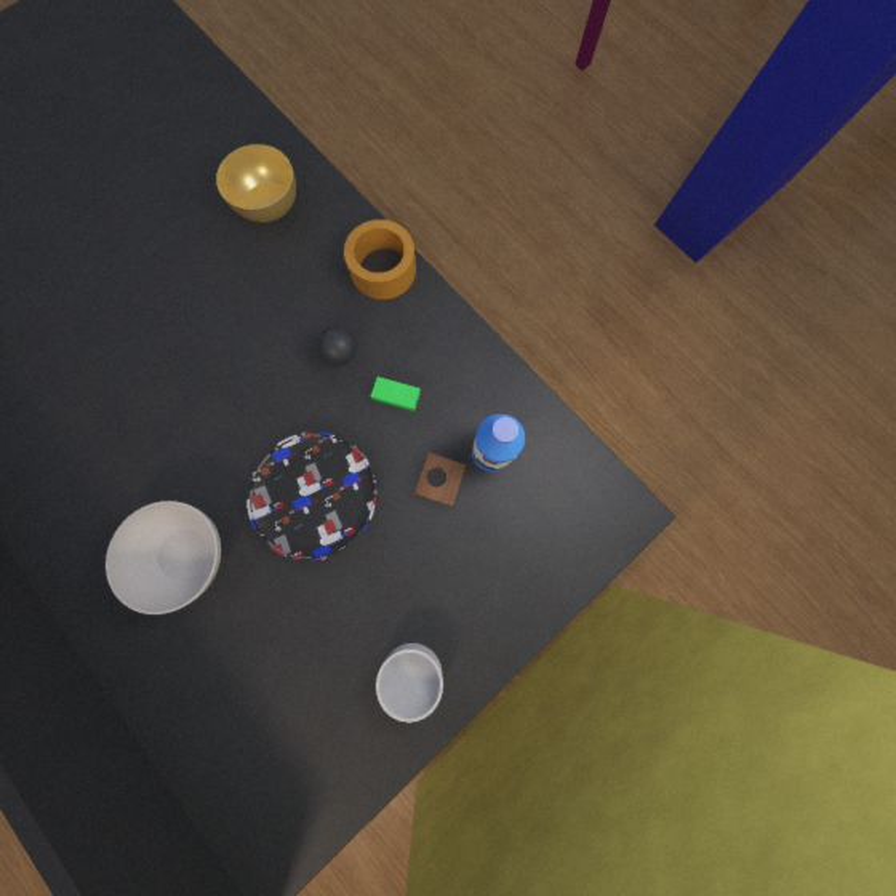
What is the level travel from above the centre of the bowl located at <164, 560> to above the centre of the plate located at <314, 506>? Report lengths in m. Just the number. 0.197
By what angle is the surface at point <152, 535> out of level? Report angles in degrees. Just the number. 38
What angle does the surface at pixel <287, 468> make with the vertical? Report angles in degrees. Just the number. 90
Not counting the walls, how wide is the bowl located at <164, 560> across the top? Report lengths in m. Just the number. 0.137
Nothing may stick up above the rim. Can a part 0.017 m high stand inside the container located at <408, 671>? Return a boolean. true
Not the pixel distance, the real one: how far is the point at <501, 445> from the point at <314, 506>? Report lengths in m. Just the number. 0.287
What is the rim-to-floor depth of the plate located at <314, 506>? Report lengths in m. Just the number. 0.010
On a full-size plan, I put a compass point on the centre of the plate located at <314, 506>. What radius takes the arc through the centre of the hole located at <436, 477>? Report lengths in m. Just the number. 0.178
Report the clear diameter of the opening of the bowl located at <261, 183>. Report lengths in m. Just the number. 0.113
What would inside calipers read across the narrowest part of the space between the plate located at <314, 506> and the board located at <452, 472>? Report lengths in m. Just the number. 0.054
